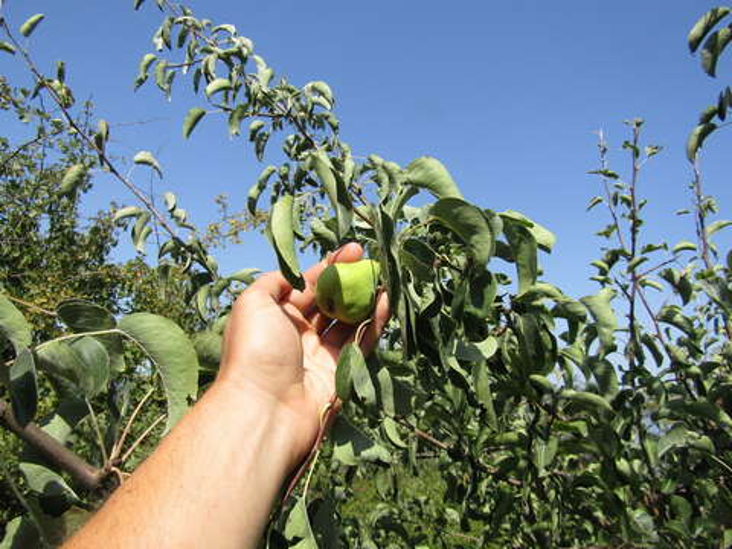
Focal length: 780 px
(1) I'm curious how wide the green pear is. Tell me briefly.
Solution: The green pear: about 1.8 in.
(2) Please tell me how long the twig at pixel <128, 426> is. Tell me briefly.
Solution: Approximately 2.3 in.
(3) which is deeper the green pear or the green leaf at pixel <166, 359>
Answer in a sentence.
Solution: The green pear lies farther out.
